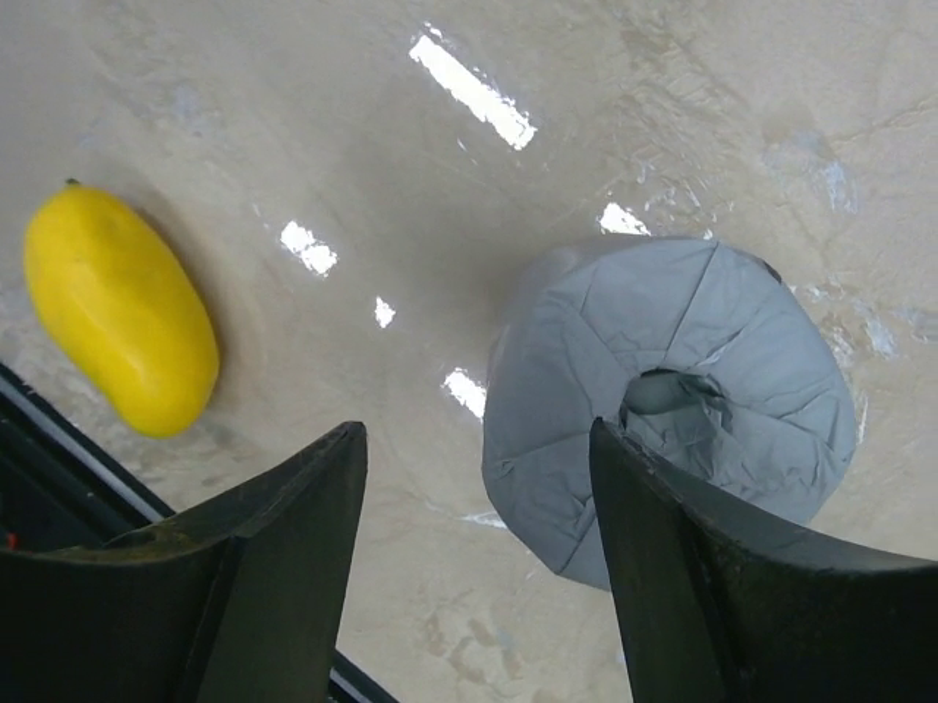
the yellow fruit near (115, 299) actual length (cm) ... 10.8
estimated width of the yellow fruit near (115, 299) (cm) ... 6.3
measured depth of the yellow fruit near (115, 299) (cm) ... 24.6
